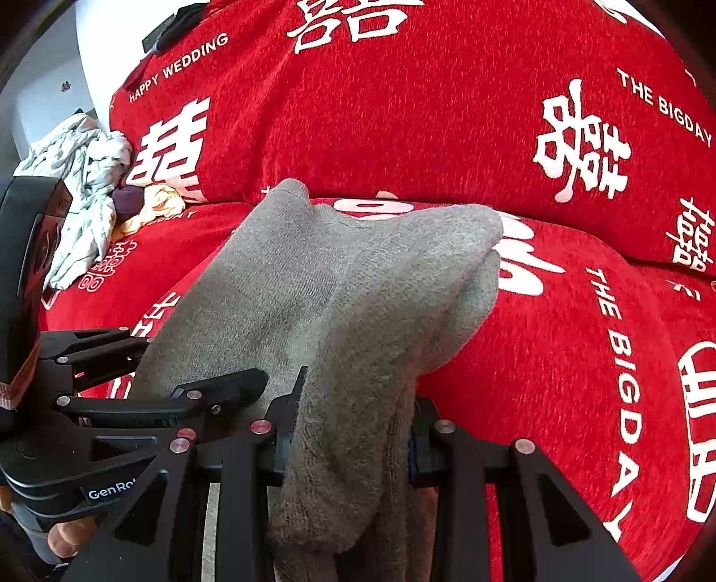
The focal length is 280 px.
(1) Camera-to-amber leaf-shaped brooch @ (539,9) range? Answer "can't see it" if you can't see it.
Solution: can't see it
(2) Point to a red cover. Answer "can't see it" if you can't see it.
Solution: (447,112)
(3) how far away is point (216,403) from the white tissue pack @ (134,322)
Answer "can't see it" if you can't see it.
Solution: can't see it
(4) From this vantage point, how far off is point (547,423)?
Solution: about 15.4 centimeters
